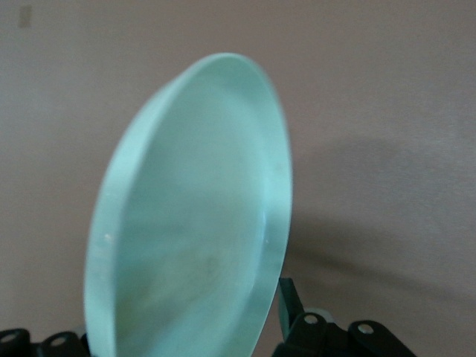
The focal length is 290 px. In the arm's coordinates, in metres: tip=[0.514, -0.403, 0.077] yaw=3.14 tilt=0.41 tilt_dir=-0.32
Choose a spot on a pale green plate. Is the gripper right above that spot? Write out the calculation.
Pale green plate: at (190, 226)
Where the gripper would land: (247, 272)
Offset right in the picture ≈ -0.012 m
Offset up in the picture ≈ 0.038 m
Picture right, in the arm's axes = (cos(yaw), sin(yaw)) = (cos(3.14), sin(3.14)) = (-1.000, 0.002)
Picture up, in the arm's axes = (-sin(yaw), cos(yaw)) = (-0.002, -1.000)
Move = offset right · picture right + offset up · picture up = -0.012 · (-1.000, 0.002) + 0.038 · (-0.002, -1.000) = (0.012, -0.038) m
Goal = tip + move = (0.514, -0.403) + (0.012, -0.038) = (0.526, -0.441) m
Length of the move = √(0.012² + (-0.038)²) = 0.040 m
Lined up (within 0.02 m)? 0.040 ≥ 0.02, so no
